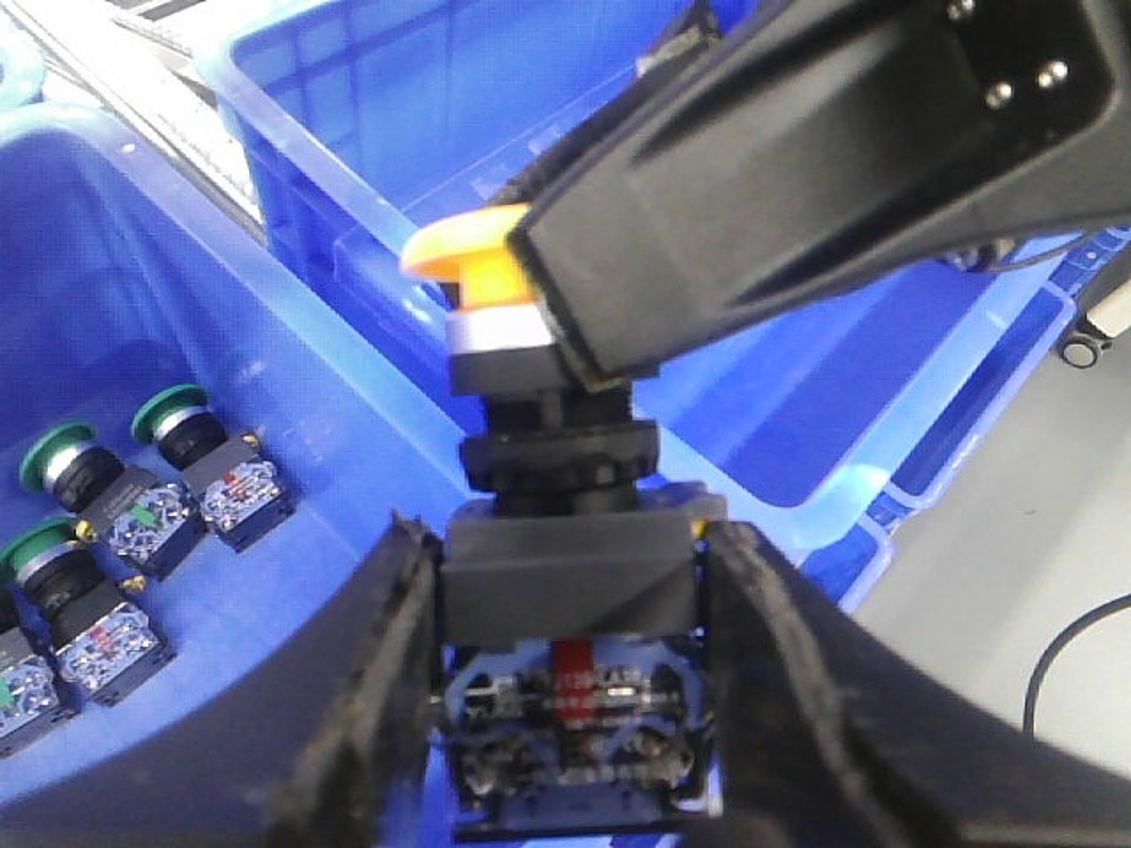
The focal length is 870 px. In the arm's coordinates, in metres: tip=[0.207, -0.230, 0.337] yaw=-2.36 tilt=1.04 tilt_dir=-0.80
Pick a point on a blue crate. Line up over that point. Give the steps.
Blue crate: at (22, 60)
Going straight down, the gripper lands at: (563, 635)
Gap right in the picture: about -0.209 m
Gap up in the picture: about 0.266 m
Picture right, in the arm's axes = (cos(yaw), sin(yaw)) = (cos(-2.36), sin(-2.36)) = (-0.710, -0.704)
Picture up, in the arm's axes = (-sin(yaw), cos(yaw)) = (0.704, -0.710)
Move = gap right * picture right + gap up * picture up = -0.209 * (-0.710, -0.704) + 0.266 * (0.704, -0.710) = (0.336, -0.042) m
Goal = tip + move = (0.207, -0.230) + (0.336, -0.042) = (0.543, -0.272) m
Length of the move = sqrt(0.336^2 + (-0.042)^2) = 0.339 m
Lined up before the move (within 0.02 m)? 0.339 >= 0.02, so no
